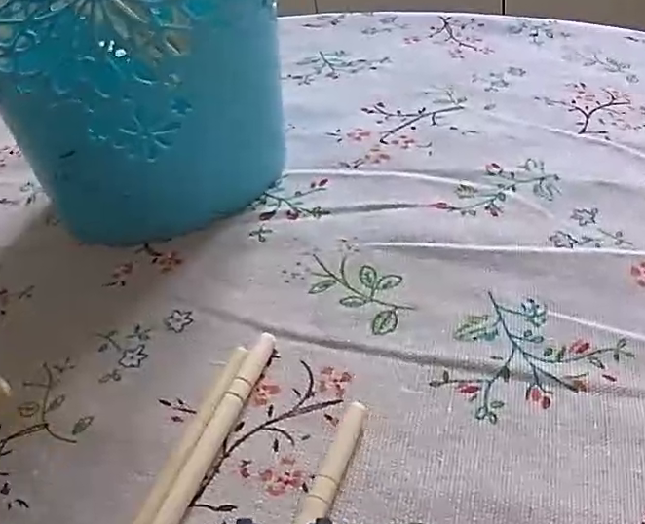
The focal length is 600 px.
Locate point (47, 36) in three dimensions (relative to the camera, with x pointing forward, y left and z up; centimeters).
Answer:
(15.8, 7.9, 7.2)

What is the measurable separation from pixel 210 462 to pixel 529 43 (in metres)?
0.295

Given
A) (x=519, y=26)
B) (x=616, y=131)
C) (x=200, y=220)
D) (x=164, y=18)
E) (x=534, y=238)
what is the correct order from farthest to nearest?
(x=519, y=26)
(x=616, y=131)
(x=200, y=220)
(x=534, y=238)
(x=164, y=18)

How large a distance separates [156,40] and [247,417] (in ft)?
0.378

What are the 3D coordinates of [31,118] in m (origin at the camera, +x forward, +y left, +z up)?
(0.182, 0.095, 0.053)

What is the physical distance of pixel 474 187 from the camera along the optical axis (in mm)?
220

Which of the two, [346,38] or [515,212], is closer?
[515,212]

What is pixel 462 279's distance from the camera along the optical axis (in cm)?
18.3

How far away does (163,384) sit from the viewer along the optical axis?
0.166 metres

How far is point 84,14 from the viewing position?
0.510 ft

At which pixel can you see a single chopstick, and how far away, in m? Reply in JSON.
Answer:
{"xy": [331, 459], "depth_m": 0.140}

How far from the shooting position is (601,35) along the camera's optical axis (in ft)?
1.070

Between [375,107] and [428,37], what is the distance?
94 millimetres

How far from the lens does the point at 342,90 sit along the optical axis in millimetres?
296

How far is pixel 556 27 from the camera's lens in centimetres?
33.7

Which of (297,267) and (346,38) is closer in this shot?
(297,267)

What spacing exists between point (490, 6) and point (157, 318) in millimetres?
1079

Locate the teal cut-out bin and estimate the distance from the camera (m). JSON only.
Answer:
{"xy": [107, 25], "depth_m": 0.161}

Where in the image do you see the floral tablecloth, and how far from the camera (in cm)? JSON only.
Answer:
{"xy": [624, 249], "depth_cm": 18.6}

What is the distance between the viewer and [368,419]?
0.148 meters
